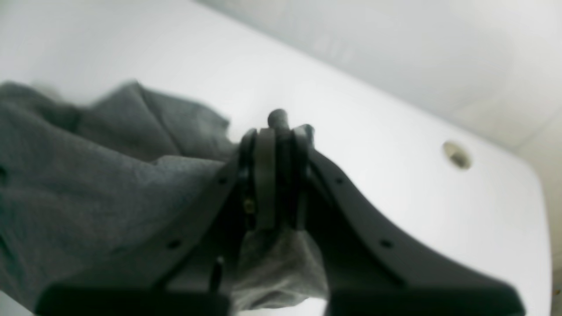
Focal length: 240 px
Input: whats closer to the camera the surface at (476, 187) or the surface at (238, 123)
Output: The surface at (238, 123)
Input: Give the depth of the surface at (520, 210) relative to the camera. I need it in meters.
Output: 0.468 metres
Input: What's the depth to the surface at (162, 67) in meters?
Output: 0.392 metres
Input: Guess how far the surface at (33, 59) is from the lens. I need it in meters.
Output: 0.334 metres
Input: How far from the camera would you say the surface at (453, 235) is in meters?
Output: 0.395 metres
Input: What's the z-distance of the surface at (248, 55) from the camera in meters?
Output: 0.464 metres
